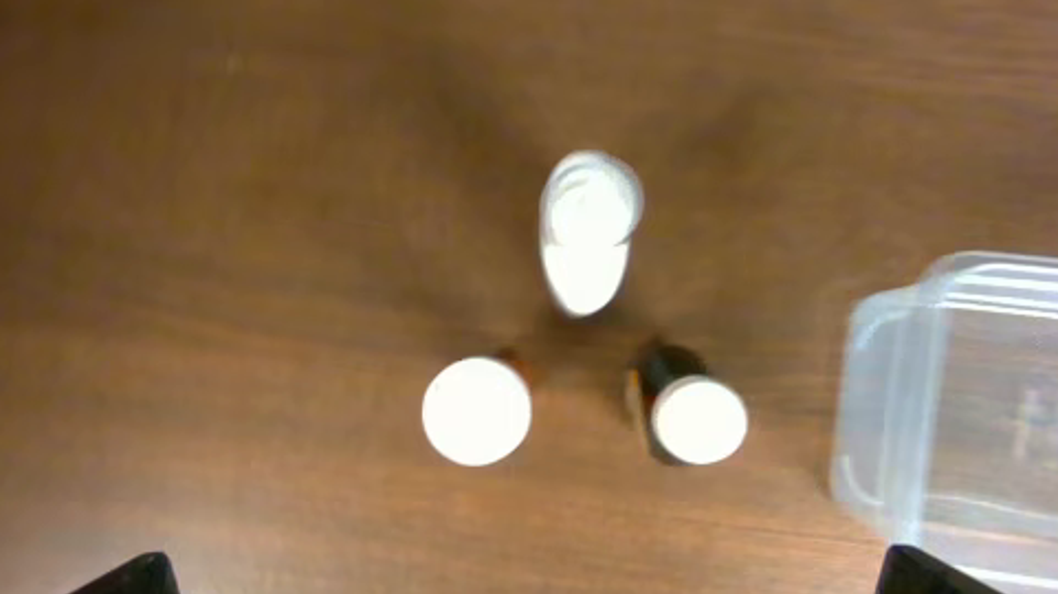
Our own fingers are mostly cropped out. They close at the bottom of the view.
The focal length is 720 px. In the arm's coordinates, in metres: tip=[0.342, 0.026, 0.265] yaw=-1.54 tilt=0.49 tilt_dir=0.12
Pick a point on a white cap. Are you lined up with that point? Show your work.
White cap: pixel (476, 397)
Where the gripper would land: (557, 417)
Offset right in the image ~ -0.024 m
Offset up in the image ~ 0.018 m
Image right, in the arm's axes = (cos(yaw), sin(yaw)) = (cos(-1.54), sin(-1.54)) = (0.031, -1.000)
Image up, in the arm's axes = (-sin(yaw), cos(yaw)) = (1.000, 0.031)
Move = offset right * image right + offset up * image up = -0.024 * (0.031, -1.000) + 0.018 * (1.000, 0.031) = (0.017, 0.025) m
New position = tip + move = (0.342, 0.026) + (0.017, 0.025) = (0.359, 0.051) m
Distance to move = sqrt(0.017**2 + 0.025**2) = 0.030 m
Lined up (within 0.02 m)? 0.030 >= 0.02, so no
